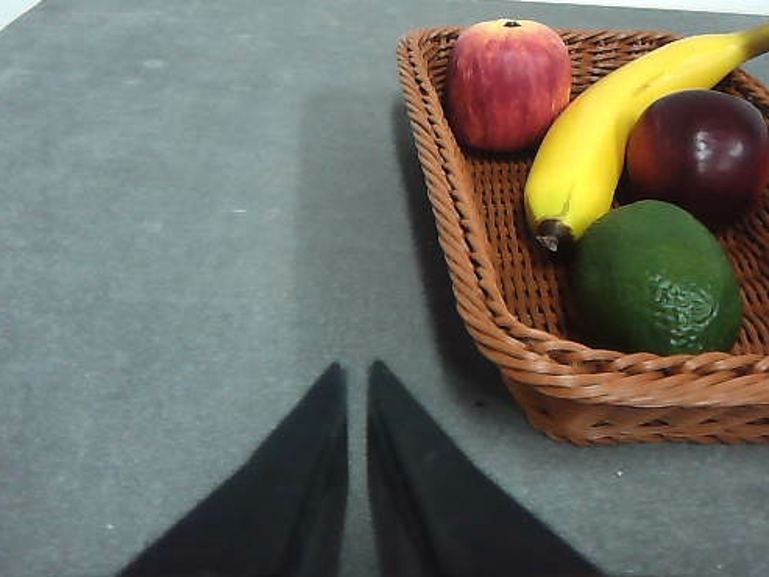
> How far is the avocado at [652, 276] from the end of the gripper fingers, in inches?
about 6.3 inches
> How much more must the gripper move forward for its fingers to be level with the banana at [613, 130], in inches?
about 9.5 inches
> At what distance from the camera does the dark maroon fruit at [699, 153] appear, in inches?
about 12.7 inches
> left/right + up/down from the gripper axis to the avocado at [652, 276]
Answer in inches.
4.0 inches right, 1.4 inches down
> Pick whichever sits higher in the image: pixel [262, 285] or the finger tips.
pixel [262, 285]
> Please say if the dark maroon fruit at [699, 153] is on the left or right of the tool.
right
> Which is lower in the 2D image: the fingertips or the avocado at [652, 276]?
the fingertips
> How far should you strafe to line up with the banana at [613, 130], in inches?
5.0 inches right
